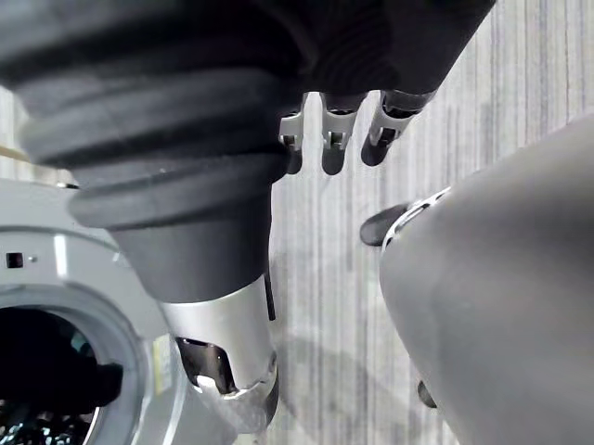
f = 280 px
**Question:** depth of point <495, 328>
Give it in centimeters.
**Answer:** approx. 8.8 cm

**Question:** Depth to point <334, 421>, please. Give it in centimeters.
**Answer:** approx. 62.6 cm

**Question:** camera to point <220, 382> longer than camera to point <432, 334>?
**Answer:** nope

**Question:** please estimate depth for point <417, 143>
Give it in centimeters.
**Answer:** approx. 55.6 cm

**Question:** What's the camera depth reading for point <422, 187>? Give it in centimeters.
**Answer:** approx. 55.2 cm

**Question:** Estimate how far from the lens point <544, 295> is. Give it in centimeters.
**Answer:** approx. 7.4 cm

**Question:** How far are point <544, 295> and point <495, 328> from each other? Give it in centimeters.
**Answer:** approx. 1.9 cm

